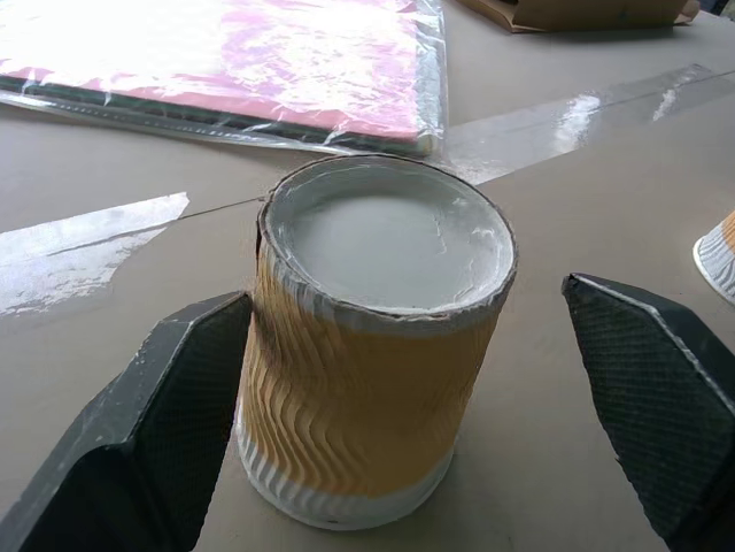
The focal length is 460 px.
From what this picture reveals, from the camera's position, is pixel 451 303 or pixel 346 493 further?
pixel 346 493

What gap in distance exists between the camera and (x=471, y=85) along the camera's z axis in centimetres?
34.1

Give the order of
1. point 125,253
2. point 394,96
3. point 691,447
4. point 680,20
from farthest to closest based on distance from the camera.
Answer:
point 680,20 → point 394,96 → point 125,253 → point 691,447

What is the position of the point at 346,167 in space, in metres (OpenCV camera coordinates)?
(-0.005, -0.024, 0.100)

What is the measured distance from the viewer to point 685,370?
0.211 feet

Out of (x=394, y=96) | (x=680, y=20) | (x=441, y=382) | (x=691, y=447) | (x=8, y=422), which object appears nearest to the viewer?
(x=691, y=447)

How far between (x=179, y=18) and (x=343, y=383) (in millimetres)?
327

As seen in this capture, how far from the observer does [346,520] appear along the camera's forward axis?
0.354 ft

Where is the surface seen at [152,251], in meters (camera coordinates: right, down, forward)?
(-0.081, -0.009, 0.169)

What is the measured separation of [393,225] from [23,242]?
145 mm

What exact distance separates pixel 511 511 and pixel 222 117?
8.55 inches

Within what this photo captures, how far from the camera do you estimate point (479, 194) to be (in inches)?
4.08

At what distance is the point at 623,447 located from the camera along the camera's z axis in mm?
79

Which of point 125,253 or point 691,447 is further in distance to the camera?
point 125,253

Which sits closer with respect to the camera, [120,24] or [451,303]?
[451,303]

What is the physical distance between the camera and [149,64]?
0.829ft

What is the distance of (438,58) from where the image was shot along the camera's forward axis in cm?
33.1

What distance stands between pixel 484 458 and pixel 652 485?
0.058 metres

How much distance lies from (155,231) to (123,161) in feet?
0.186

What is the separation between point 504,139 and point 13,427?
0.276 meters

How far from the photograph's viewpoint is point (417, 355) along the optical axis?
8.5 centimetres

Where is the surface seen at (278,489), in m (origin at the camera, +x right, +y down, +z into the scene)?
(-0.021, 0.051, 0.107)

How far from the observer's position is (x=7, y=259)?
155 millimetres
